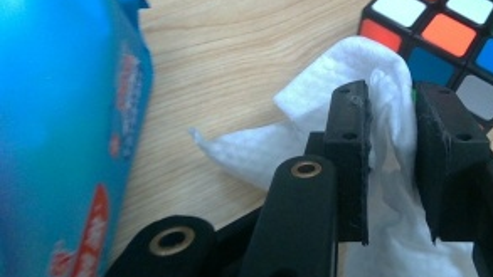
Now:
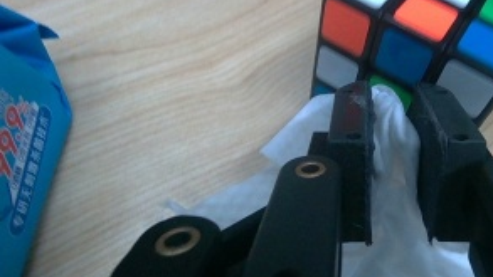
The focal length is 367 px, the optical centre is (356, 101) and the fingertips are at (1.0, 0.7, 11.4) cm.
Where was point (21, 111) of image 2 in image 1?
[130, 62]
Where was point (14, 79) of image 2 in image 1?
[127, 34]
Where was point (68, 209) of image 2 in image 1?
[153, 152]
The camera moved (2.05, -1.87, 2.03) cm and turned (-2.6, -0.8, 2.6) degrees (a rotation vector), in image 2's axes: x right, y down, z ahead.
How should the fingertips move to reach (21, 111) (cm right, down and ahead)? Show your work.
Match in image 1: (130, 62)
Lens distortion: small
Corrected for the turn = (130, 62) rotated by (2.6, 0.8, -2.6) degrees = (134, 56)
Shift in x = 134 − 21 = 113 px
Pixels from centre = 134 − 356 = -222 px
Depth = (focal length × move right − pixels from centre × move ahead) ÷ shift = (367 × 2.05 − (-222) × 2.03) ÷ 113 = (752.35 − (-450.66)) ÷ 113 = 1203.01 ÷ 113 = 10.6 cm
Right of the camera = (x − centre x) × depth ÷ focal length = (21 − 356) × 10.6 ÷ 367 = -9.7 cm
Down from the camera = (y − centre y) × depth ÷ focal length = (111 − 101) × 10.6 ÷ 367 = 0.3 cm
Offset = (right, down, depth) − fingertips = (-9.7, 0.3, 10.6) − (1.0, 0.7, 11.4) = (-10.7, -0.4, -0.8) cm
Is that point where the fingertips would close? no
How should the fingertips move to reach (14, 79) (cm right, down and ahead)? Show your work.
Match in image 1: (127, 34)
Lens distortion: small
Corrected for the turn = (127, 34) rotated by (2.6, 0.8, -2.6) degrees = (129, 28)
Shift in x = 129 − 14 = 115 px
Pixels from centre = 129 − 356 = -227 px
Depth = (focal length × move right − pixels from centre × move ahead) ÷ shift = (367 × 2.05 − (-227) × 2.03) ÷ 115 = (752.35 − (-460.81)) ÷ 115 = 1213.16 ÷ 115 = 10.5 cm
Right of the camera = (x − centre x) × depth ÷ focal length = (14 − 356) × 10.5 ÷ 367 = -9.8 cm
Down from the camera = (y − centre y) × depth ÷ focal length = (79 − 101) × 10.5 ÷ 367 = -0.6 cm
Offset = (right, down, depth) − fingertips = (-9.8, -0.6, 10.5) − (1.0, 0.7, 11.4) = (-10.8, -1.3, -0.9) cm
Is that point where the fingertips would close? no
